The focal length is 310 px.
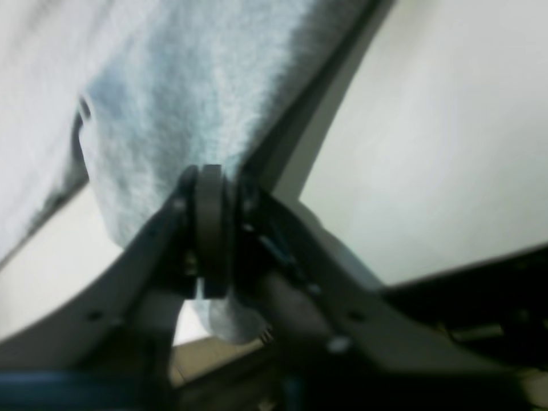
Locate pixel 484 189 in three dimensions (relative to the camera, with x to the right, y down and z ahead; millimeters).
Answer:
(67, -5, 107)

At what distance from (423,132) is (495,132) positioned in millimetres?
21

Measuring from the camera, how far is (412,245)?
11.5 centimetres

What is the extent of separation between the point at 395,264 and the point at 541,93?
68mm

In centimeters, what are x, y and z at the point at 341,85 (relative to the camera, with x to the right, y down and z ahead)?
(2.7, -4.8, 12.9)

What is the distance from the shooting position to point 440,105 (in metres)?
0.115

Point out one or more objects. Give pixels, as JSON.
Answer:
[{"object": "grey cloth", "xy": [164, 96]}]

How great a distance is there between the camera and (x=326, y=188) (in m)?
0.132

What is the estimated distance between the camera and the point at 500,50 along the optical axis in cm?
10.7

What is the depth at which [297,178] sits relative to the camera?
0.134 metres

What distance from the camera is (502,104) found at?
0.106 metres

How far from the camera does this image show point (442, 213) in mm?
113

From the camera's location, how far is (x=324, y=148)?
0.439 feet

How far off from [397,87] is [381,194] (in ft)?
0.134
